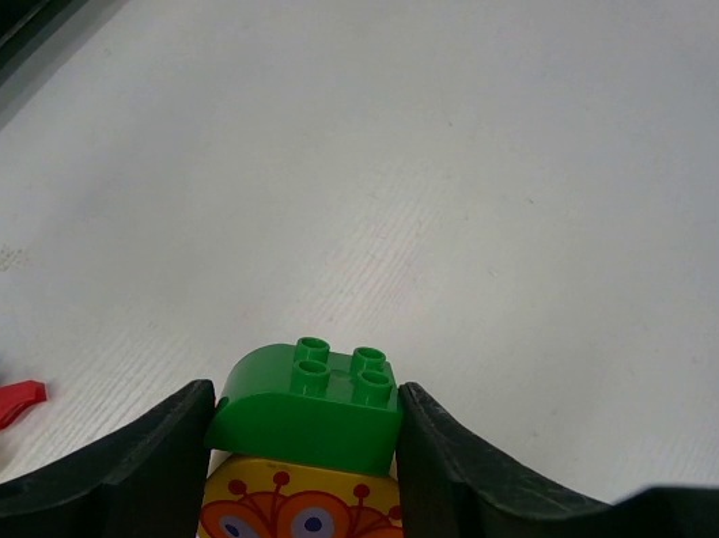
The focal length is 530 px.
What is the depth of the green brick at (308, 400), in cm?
13.6
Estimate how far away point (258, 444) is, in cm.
13.0
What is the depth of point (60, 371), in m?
0.28
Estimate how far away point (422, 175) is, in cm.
31.7
